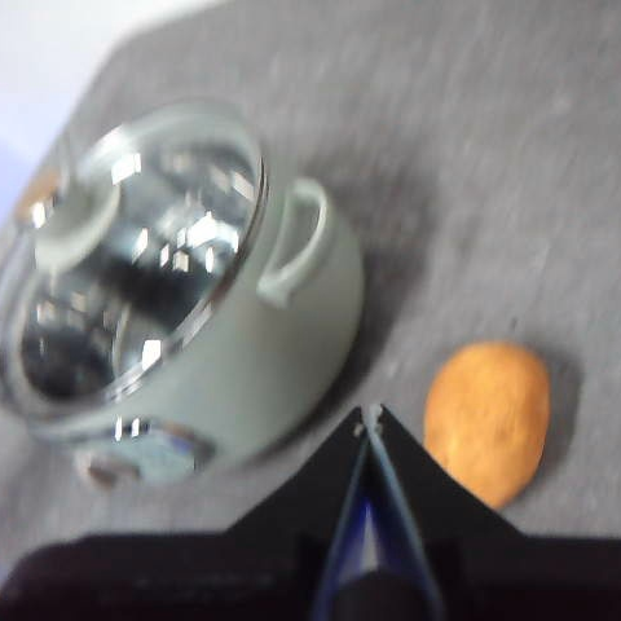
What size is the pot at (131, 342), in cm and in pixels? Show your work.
Actual size ≈ 21.2 cm
Opposite edges: (52, 440), (287, 164)
Size in the image = √((287 − 52)² + (440 − 164)²) = 362 px
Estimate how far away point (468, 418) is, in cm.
29.3
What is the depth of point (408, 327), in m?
0.408
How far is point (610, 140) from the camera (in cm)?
39.7
